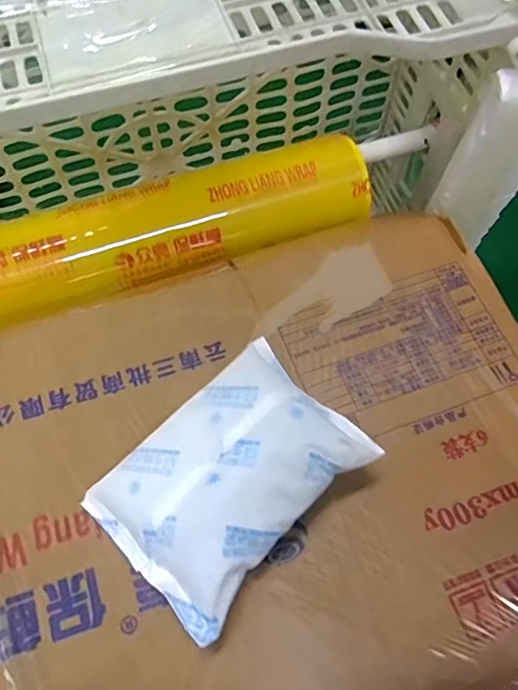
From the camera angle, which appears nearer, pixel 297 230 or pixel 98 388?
pixel 98 388

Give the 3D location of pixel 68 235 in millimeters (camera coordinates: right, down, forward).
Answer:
(-159, -91, 445)

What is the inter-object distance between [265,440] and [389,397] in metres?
0.12

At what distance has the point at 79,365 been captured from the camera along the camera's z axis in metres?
0.41

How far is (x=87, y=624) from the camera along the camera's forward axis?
12.70 inches

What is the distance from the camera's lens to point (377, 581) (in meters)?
0.34

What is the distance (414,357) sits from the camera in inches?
16.27

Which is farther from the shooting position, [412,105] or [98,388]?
[412,105]

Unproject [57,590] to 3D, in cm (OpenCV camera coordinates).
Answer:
(-12.5, 15.2, 33.1)

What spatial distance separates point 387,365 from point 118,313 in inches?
8.54

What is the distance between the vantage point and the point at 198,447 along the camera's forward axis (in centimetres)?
32.8

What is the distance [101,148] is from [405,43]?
277mm

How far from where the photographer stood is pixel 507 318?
0.43 metres

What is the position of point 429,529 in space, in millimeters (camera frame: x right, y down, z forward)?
(114, 123, 356)

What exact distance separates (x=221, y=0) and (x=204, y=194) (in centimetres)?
14.6

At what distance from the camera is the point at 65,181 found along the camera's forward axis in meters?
0.50

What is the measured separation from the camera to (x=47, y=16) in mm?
364

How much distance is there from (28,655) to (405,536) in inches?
9.52

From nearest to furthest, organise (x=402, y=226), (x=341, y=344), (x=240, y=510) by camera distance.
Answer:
(x=240, y=510) < (x=341, y=344) < (x=402, y=226)

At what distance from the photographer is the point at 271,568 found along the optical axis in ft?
1.12

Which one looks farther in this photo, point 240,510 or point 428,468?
point 428,468

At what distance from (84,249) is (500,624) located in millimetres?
405

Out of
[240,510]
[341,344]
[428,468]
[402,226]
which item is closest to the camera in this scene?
[240,510]
